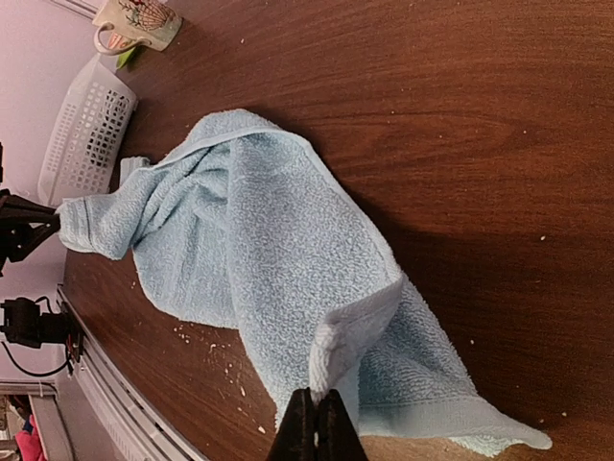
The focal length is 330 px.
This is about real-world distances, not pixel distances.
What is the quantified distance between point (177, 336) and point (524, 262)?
0.935 feet

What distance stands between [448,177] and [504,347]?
9.0 centimetres

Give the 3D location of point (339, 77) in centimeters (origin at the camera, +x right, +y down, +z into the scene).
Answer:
(2.0, -10.8, 21.5)

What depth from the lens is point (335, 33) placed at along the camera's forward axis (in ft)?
0.743

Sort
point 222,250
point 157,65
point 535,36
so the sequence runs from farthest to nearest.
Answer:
1. point 157,65
2. point 222,250
3. point 535,36

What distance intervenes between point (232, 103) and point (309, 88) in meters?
0.095

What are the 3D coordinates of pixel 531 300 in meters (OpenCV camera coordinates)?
(0.100, 0.033, 0.123)

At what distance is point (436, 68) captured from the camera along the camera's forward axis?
0.171 meters

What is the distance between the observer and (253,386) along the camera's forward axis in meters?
0.212

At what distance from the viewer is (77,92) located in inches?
22.23

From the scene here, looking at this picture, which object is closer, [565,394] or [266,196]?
[565,394]

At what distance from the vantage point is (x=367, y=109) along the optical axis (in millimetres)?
196

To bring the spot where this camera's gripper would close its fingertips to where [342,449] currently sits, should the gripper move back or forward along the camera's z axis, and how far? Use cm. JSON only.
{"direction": "back", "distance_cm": 3.2}

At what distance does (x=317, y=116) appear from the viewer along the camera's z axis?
221mm

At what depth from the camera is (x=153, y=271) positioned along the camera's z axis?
0.945 ft

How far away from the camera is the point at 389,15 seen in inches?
7.80

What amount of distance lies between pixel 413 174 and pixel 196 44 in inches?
14.81

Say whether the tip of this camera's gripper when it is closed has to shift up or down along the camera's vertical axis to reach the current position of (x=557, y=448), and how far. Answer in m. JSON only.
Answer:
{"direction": "down", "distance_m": 0.048}

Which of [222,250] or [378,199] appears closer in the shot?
[378,199]

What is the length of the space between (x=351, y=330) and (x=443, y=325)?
6.7 centimetres

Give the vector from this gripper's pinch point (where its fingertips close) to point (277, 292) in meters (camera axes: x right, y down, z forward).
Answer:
(-0.019, -0.021, 0.075)

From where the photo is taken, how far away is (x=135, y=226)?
310mm

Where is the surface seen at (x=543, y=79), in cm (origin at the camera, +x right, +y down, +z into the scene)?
(12.4, -8.0, 13.1)

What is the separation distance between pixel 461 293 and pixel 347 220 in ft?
0.233

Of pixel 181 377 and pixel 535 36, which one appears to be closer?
pixel 535 36

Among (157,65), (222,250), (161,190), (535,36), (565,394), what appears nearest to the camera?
(565,394)

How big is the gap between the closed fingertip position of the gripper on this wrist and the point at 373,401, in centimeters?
5.0
